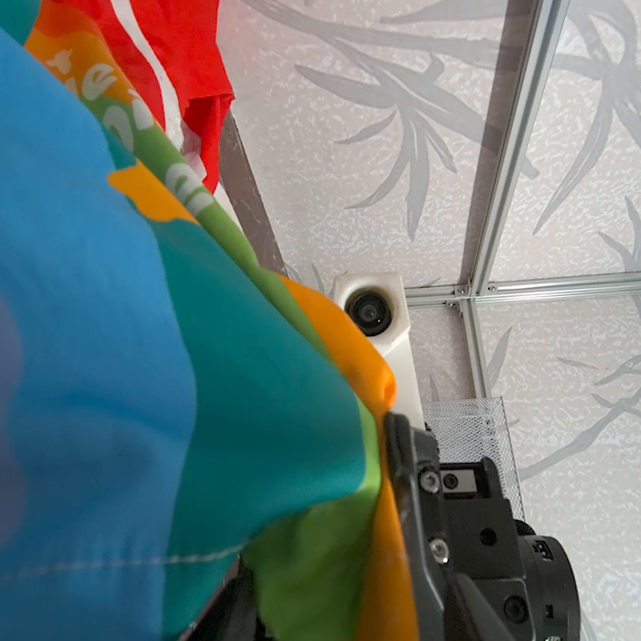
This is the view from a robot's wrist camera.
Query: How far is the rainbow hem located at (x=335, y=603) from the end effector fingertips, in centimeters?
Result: 0.5 cm.
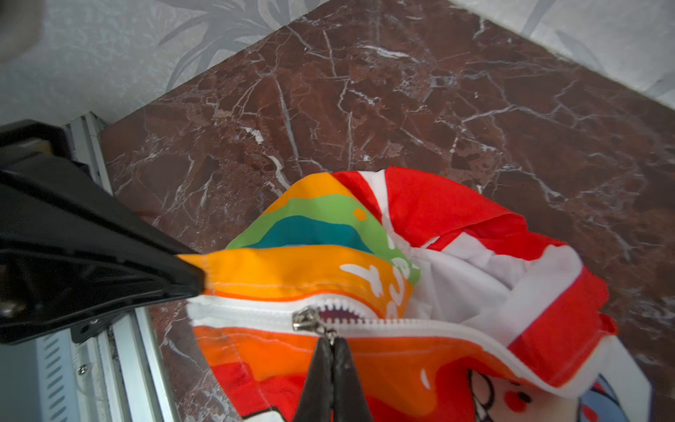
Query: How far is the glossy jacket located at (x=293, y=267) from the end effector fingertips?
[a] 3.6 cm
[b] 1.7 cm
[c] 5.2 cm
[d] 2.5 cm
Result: [a] 3.6 cm
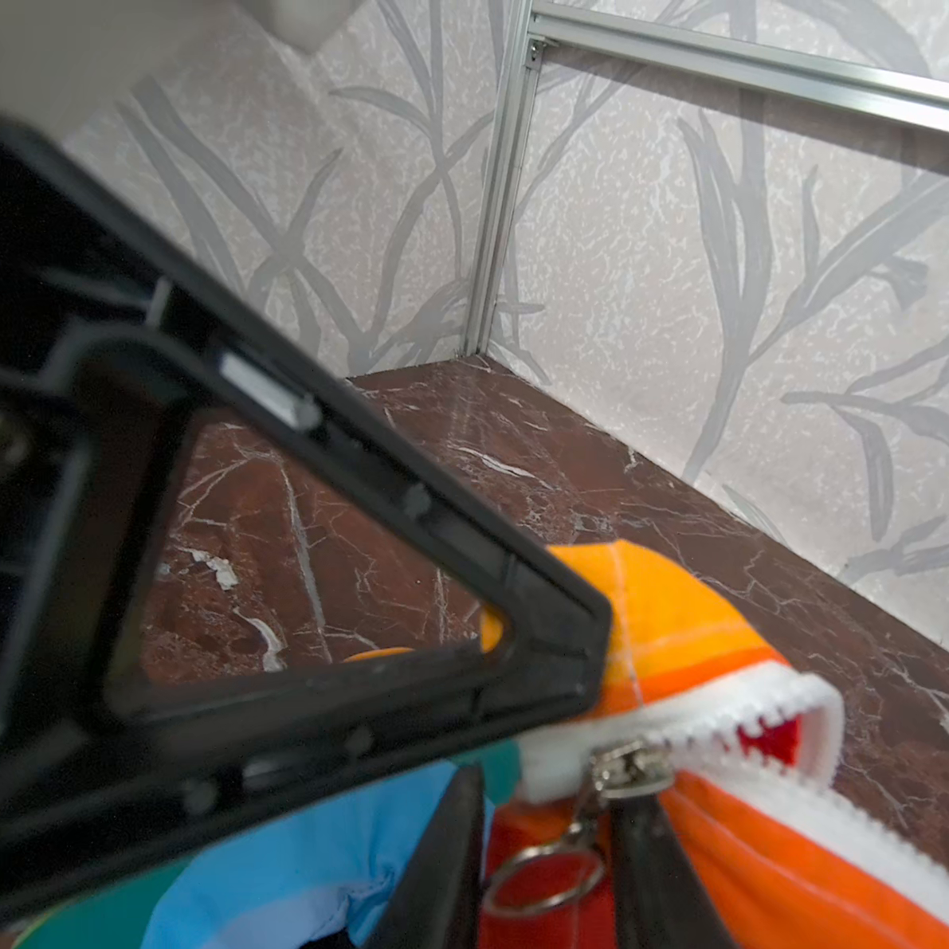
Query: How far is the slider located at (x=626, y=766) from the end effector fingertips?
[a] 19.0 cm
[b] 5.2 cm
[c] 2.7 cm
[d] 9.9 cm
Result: [c] 2.7 cm
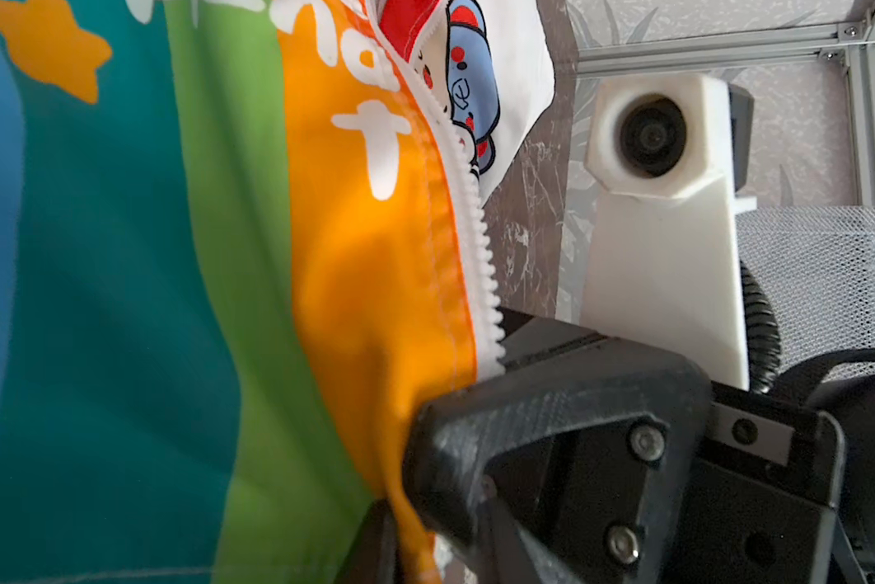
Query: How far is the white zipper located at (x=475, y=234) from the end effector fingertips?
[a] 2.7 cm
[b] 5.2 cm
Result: [b] 5.2 cm
